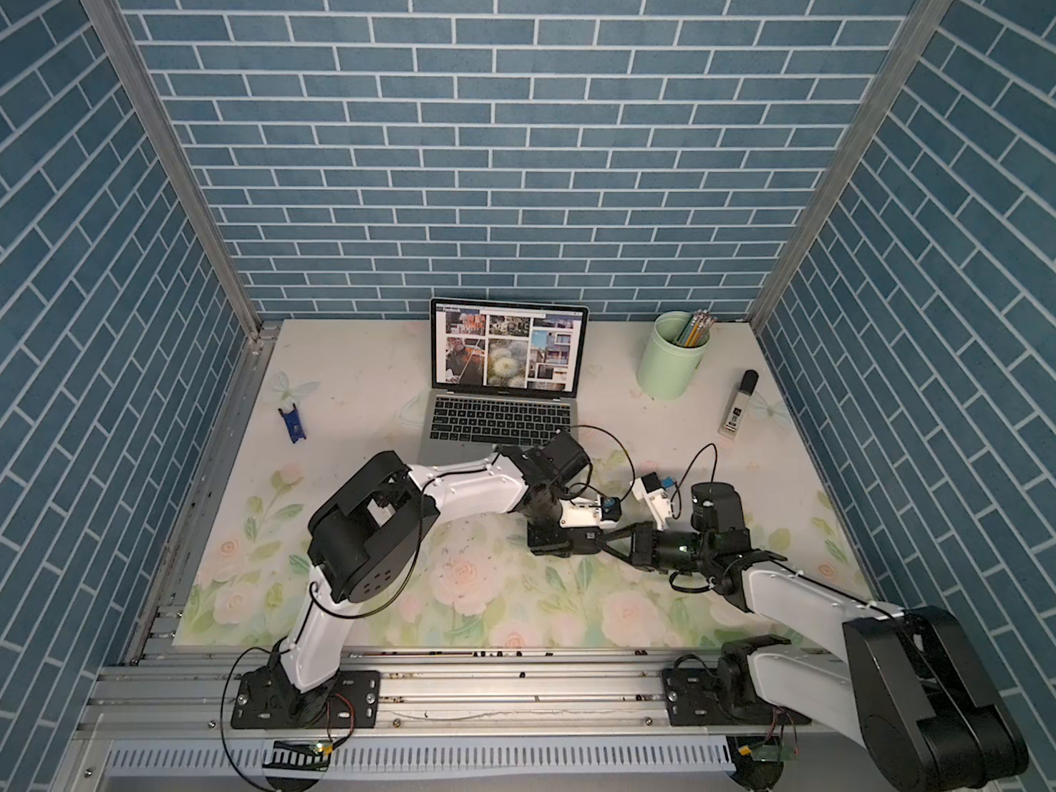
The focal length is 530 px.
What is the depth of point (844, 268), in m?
0.975
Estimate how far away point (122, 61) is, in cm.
80.7
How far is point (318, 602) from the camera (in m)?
0.557
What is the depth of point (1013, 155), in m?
0.667
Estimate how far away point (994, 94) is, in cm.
68.4
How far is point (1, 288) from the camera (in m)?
0.609
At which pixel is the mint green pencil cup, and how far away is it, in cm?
(667, 370), 105.5 cm
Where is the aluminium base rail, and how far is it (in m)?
(457, 691), 0.768 m
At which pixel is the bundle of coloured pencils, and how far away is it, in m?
(695, 331), 1.005 m
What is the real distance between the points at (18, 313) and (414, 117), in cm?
63.0
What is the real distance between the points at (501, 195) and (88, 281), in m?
0.684
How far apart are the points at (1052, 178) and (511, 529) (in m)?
0.851
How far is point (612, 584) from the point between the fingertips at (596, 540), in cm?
8.1
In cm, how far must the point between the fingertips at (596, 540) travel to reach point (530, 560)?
11.8
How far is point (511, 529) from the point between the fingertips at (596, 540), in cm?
15.2
